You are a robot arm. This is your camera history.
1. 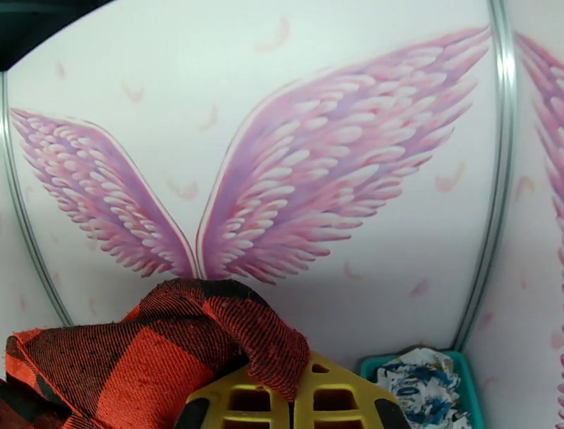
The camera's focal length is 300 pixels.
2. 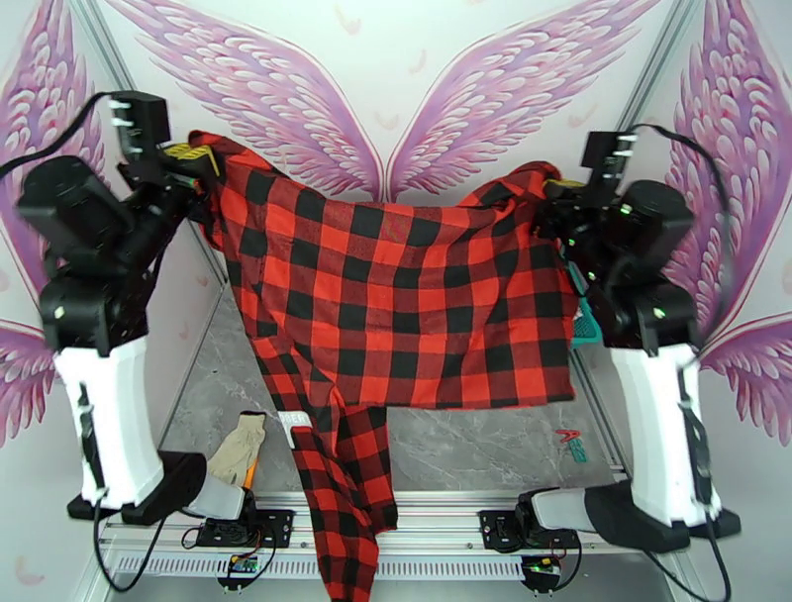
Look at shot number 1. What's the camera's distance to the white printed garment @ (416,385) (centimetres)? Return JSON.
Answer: {"answer_cm": 52.8}
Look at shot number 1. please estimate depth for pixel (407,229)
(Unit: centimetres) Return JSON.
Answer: {"answer_cm": 50.9}
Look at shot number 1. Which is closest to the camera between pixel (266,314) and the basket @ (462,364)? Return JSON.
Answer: {"answer": "pixel (266,314)"}
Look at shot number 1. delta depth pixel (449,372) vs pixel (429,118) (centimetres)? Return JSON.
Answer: {"answer_cm": 8.3}
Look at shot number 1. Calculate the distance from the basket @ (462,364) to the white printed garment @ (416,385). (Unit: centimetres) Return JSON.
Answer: {"answer_cm": 12.9}
